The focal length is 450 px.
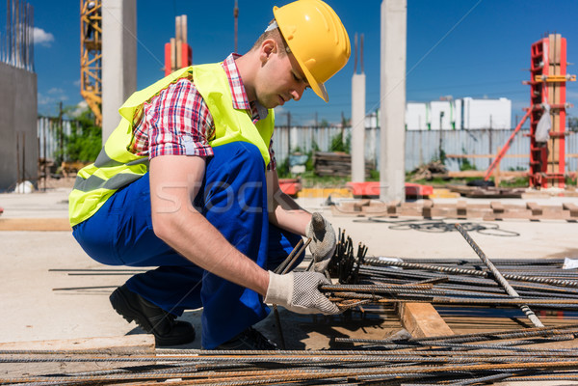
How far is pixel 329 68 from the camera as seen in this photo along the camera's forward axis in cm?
193

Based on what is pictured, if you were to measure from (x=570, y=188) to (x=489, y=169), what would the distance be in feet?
8.12

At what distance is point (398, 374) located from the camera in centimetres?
147

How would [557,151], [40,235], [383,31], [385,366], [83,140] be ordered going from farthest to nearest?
1. [83,140]
2. [557,151]
3. [383,31]
4. [40,235]
5. [385,366]

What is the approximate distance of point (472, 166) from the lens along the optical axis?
2144 centimetres

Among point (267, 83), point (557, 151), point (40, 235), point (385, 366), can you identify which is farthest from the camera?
point (557, 151)

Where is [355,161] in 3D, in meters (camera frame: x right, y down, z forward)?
(1.95, -0.91, 13.20)

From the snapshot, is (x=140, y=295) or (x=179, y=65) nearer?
(x=140, y=295)

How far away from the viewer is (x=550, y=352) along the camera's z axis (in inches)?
63.3

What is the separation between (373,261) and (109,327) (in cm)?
148

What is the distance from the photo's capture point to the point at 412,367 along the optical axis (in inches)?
59.4

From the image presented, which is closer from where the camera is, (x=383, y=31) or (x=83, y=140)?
(x=383, y=31)

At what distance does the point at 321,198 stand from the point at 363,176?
9.00ft

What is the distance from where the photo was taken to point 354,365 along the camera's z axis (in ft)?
5.05

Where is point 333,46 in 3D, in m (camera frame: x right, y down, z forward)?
(0.19, -0.61, 1.88)

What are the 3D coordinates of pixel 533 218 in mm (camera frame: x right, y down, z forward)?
(3516, 368, 6527)

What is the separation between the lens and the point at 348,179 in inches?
677

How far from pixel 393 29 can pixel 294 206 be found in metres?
6.87

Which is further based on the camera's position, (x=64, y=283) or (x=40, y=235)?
(x=40, y=235)

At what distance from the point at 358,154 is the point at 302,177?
5.14 m

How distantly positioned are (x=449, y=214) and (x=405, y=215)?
63 cm

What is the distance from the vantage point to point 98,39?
23.3 metres

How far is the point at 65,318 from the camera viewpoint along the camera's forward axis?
7.71 ft
